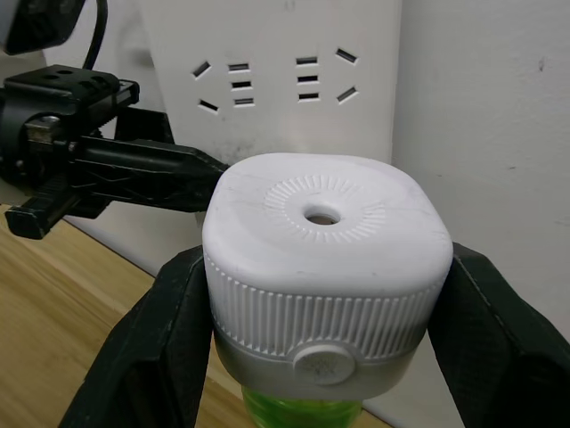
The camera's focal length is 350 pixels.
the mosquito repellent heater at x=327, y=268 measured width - 5.1 cm
